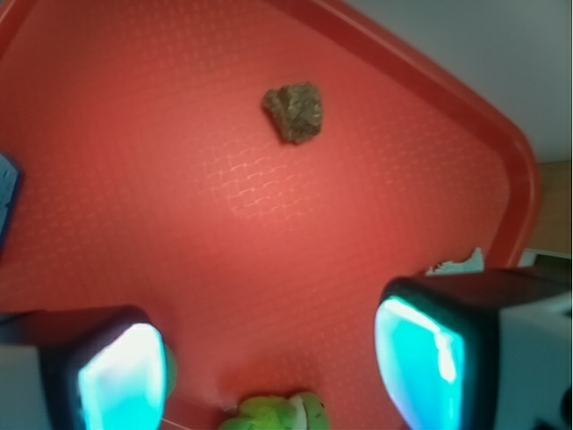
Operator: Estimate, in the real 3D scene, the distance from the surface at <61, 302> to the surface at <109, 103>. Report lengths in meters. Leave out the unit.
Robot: 0.131
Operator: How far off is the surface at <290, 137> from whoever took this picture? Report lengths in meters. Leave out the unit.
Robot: 0.182
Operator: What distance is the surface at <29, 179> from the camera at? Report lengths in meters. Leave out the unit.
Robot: 0.175
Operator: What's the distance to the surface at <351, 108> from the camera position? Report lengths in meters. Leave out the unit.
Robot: 0.205
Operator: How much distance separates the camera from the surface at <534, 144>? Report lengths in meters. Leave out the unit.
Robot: 0.217
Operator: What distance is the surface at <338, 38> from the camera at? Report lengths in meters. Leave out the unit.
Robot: 0.199
